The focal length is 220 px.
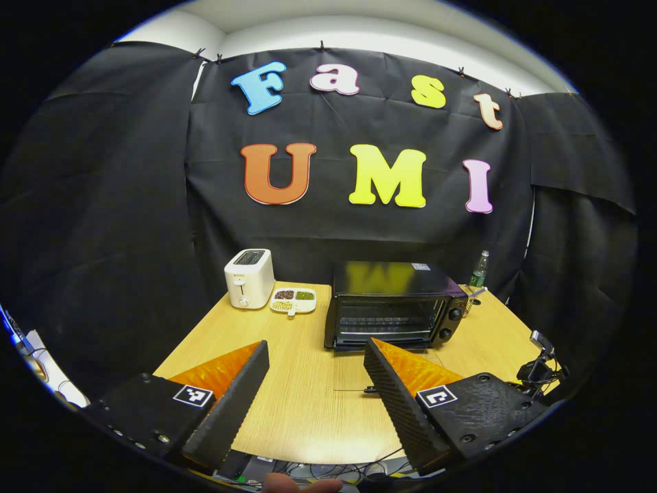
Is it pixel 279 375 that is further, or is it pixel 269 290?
pixel 269 290

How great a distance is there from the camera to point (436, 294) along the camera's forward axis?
17.06 inches

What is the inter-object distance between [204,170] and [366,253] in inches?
31.14

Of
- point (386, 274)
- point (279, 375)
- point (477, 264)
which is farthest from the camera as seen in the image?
point (477, 264)

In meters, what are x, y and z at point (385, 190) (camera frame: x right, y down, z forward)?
(0.234, -0.262, 0.845)

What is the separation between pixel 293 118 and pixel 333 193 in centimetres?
41.2

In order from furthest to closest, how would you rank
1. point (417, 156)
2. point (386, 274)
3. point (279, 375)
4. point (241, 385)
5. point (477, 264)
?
1. point (417, 156)
2. point (477, 264)
3. point (386, 274)
4. point (279, 375)
5. point (241, 385)

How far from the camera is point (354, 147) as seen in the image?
802 mm

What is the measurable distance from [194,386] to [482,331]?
28.82 inches

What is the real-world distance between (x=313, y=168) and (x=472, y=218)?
0.744 metres

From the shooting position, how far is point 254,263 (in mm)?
647

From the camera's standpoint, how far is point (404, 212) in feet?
2.821

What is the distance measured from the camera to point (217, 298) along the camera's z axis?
3.053 feet

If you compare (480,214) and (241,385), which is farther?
(480,214)

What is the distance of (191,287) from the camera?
2.659 feet

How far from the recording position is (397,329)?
1.645ft

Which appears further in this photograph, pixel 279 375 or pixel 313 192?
pixel 313 192

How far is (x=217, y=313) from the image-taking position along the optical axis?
58.6 cm

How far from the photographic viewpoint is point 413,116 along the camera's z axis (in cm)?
76.2

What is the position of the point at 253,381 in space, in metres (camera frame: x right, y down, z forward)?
(-0.044, 0.091, 0.100)

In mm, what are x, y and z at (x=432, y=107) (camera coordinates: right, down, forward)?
(489, -739, 738)

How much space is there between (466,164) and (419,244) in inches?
18.96

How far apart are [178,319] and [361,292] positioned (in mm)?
810
